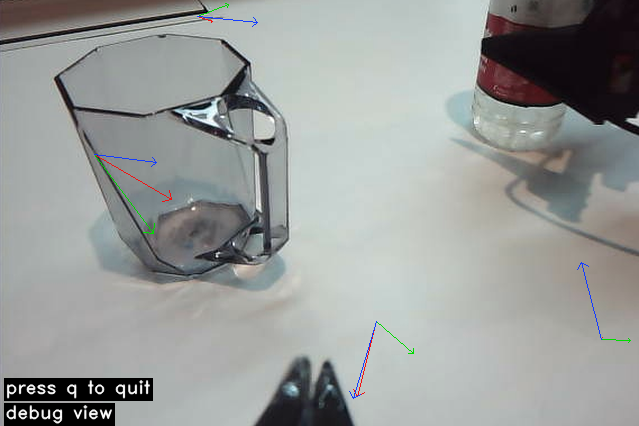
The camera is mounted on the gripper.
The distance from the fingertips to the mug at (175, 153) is 0.154 meters.
